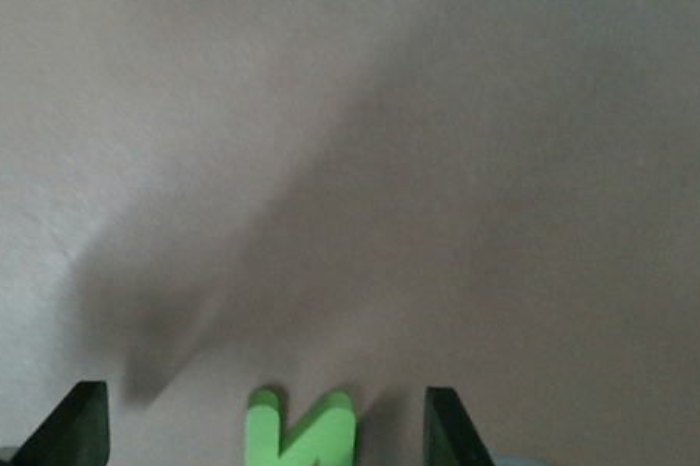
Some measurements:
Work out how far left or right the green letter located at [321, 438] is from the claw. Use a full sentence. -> Measured left/right from the fingertips, the green letter located at [321, 438] sits 1.5 cm right.
